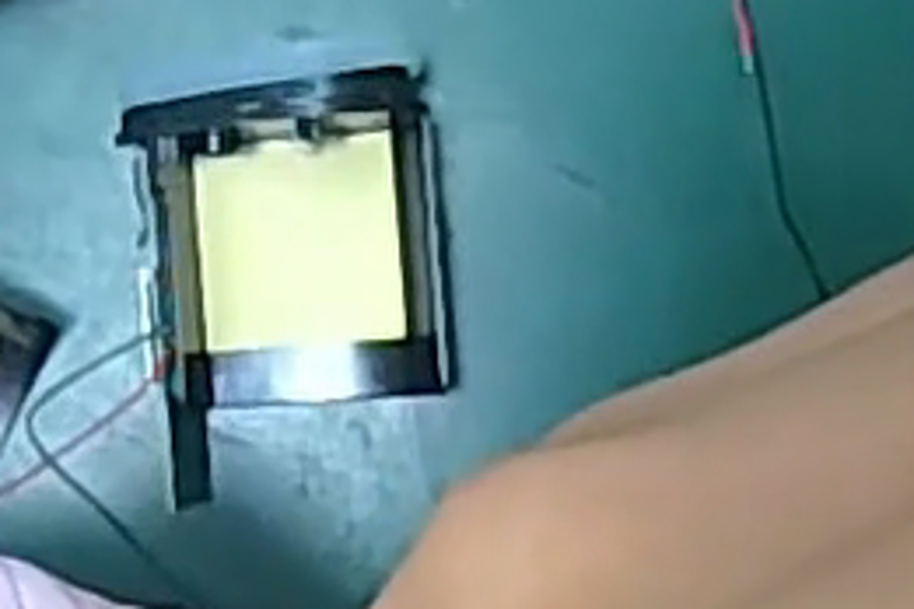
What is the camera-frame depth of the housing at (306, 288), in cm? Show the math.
Opposite edges: (143, 104), (204, 505)
Physical size across the view ≈ 4.8 cm
Size in pixels = √((204 − 143)² + (505 − 104)²) = 406 px
Focal length ≈ 2040 px
Depth = focal length × physical size / size in pixels = 2040 × 4.8 / 406 = 24.1 cm
